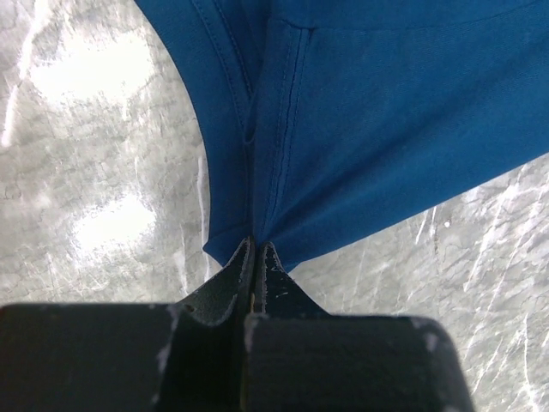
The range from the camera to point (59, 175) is 5.7 inches.
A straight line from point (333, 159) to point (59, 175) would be 5.0 inches long.
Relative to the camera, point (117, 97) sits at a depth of 5.5 inches.
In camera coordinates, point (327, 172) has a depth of 6.9 inches.
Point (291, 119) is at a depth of 6.5 inches.
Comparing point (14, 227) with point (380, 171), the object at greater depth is point (380, 171).
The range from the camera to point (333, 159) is 6.9 inches.
